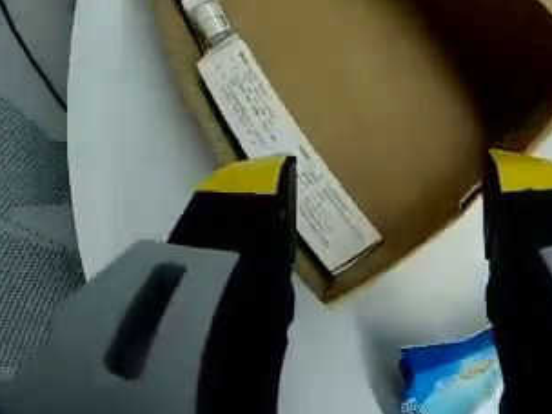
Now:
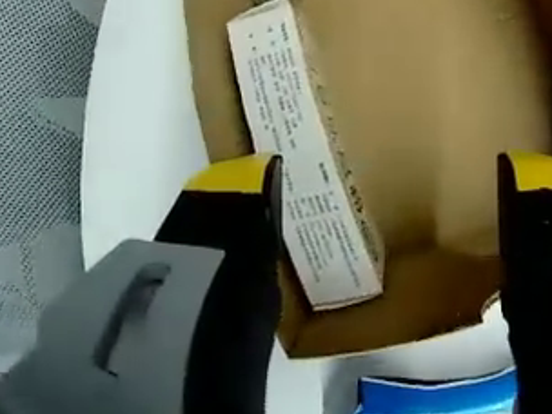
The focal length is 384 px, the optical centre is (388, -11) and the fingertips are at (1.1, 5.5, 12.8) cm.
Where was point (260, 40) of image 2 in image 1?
[226, 68]
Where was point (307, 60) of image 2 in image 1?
[265, 75]
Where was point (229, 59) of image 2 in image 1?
[204, 90]
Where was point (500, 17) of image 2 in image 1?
[400, 24]
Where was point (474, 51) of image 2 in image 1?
[389, 55]
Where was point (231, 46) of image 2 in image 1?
[203, 79]
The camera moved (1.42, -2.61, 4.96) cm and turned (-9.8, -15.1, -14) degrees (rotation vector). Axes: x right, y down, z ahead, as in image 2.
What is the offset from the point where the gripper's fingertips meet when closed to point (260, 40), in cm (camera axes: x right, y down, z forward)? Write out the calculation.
In image 1: (226, 68)
Lens distortion: too large to triangulate
Estimated depth ≈ 13.8 cm
Right of the camera ≈ -4.8 cm
Down from the camera ≈ 1.9 cm
Offset = (right, down, depth) - fingertips = (-4.8, 1.9, 13.8) - (1.1, 5.5, 12.8) = (-5.9, -3.6, 1.0) cm
Between the fingers? no
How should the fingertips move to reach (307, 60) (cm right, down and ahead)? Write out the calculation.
In image 1: (265, 75)
Lens distortion: small
Corrected for the turn = (265, 75) rotated by (9.8, 15.1, 14) degrees = (363, -12)
Shift in y = -12 - 60 = -72 px
Pixels from centre = -12 - (-11) = -1 px
Depth = (focal length × move down - pixels from centre × move ahead) / shift = (384 × (-2.61) - (-1) × 4.96) / (-72) = (-1002.24 - (-4.96)) / (-72) = -997.28 / (-72) = 13.9 cm
Right of the camera = (x - centre x) × depth / focal length = (307 - 388) × 13.9 / 384 = -2.9 cm
Down from the camera = (y - centre y) × depth / focal length = (60 - (-11)) × 13.9 / 384 = 2.6 cm
Offset = (right, down, depth) - fingertips = (-2.9, 2.6, 13.9) - (1.1, 5.5, 12.8) = (-4.0, -2.9, 1.1) cm
Between the fingers? no
